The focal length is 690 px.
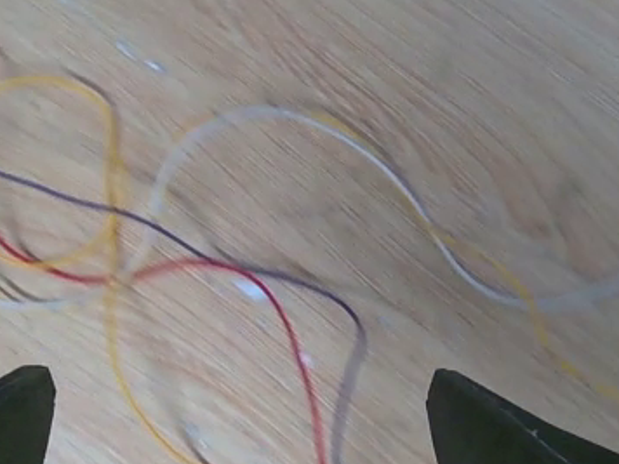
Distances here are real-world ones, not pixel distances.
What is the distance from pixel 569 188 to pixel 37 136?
222 mm

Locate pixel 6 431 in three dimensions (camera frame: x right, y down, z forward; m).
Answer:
(-0.054, 0.035, 0.114)

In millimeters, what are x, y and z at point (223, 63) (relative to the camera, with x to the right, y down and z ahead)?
(-37, -71, 295)

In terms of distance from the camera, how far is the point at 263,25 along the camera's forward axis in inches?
11.68

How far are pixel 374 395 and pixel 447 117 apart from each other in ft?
0.382

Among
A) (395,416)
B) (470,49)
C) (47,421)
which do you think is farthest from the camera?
(470,49)

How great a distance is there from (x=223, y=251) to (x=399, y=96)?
3.77 inches

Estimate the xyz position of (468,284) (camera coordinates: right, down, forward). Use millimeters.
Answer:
(63, 21, 276)

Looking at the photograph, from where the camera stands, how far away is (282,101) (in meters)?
0.291

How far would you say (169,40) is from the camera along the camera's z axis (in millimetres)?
297

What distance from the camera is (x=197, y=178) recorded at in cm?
28.7

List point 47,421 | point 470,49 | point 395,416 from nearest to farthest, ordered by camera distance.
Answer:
point 47,421 < point 395,416 < point 470,49

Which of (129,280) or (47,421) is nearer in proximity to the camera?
(47,421)

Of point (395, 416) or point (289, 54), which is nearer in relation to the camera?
point (395, 416)

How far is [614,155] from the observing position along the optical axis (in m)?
0.282

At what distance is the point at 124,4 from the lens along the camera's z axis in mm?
301

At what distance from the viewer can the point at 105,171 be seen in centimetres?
29.0

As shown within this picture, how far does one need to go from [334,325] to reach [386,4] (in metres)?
0.135

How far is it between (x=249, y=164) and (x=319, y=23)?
6.6 centimetres

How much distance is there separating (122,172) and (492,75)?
158mm

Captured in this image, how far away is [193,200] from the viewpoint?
0.939 feet

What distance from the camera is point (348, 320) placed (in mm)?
276
